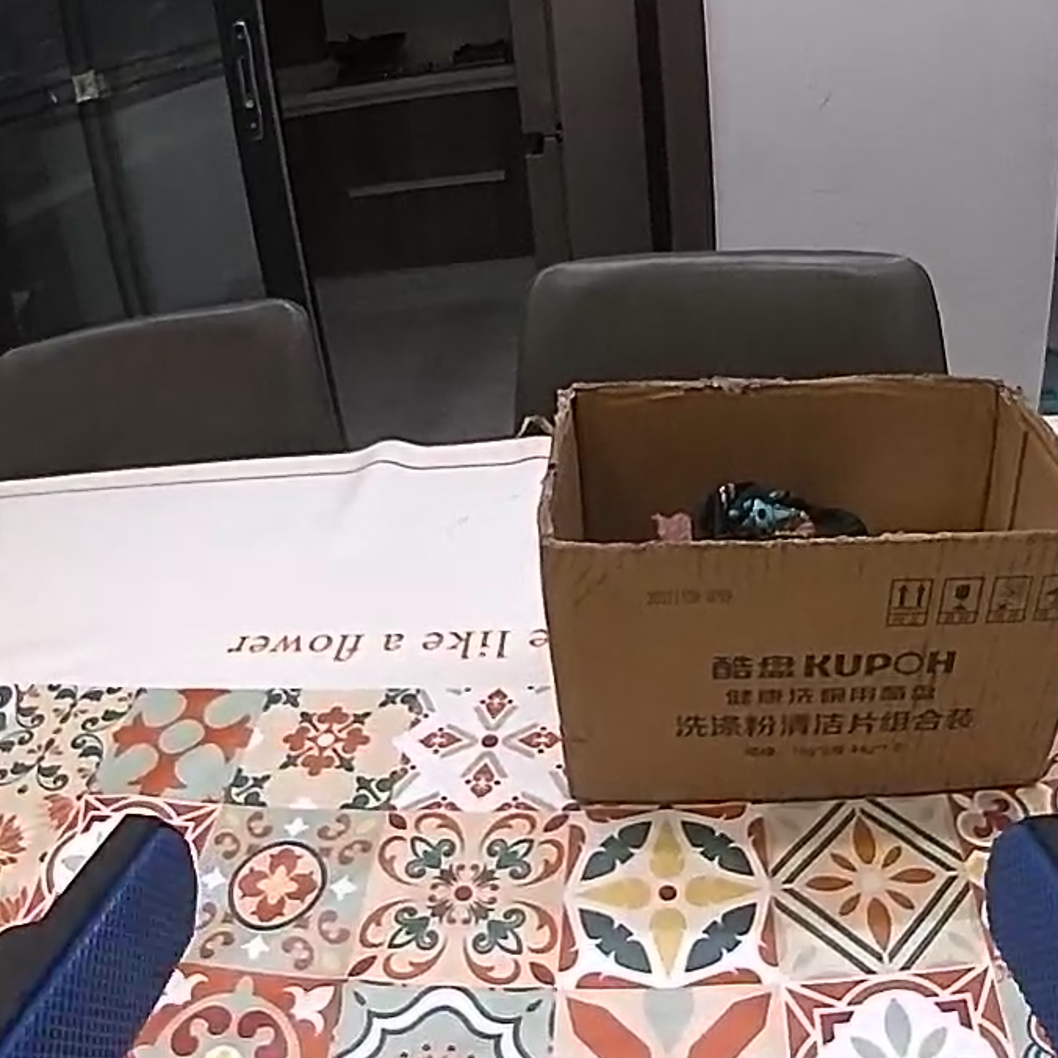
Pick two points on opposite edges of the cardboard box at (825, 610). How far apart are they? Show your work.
Actual size ≈ 20.5 cm
Opposite edges: (819, 381), (831, 796)
Size in the image = √((831 − 819)² + (796 − 381)²) = 415 px
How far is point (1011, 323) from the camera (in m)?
1.529
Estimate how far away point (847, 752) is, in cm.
41.6
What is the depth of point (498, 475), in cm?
73.5
